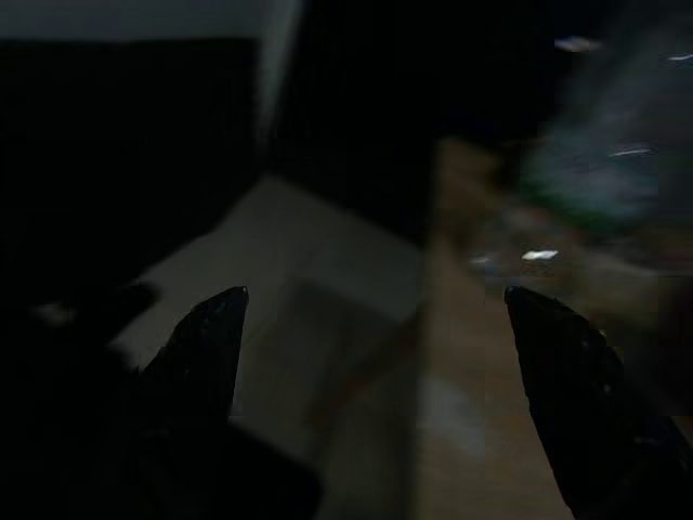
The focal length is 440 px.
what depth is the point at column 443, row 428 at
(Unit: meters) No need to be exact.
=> The depth of the point at column 443, row 428 is 0.22 meters.
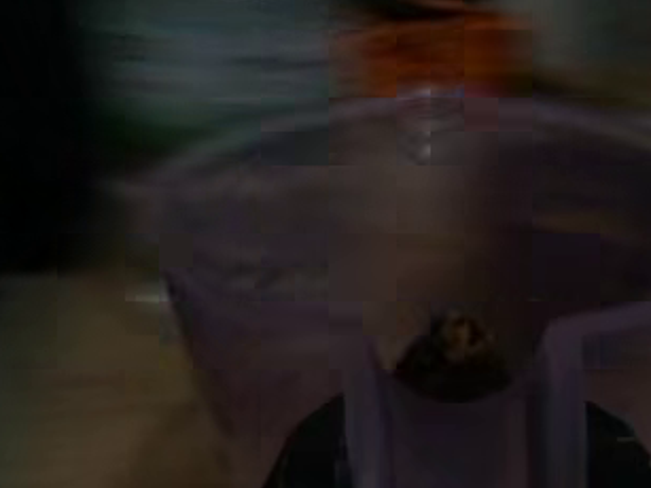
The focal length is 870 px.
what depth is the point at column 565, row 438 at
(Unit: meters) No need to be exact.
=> The depth of the point at column 565, row 438 is 0.08 meters.
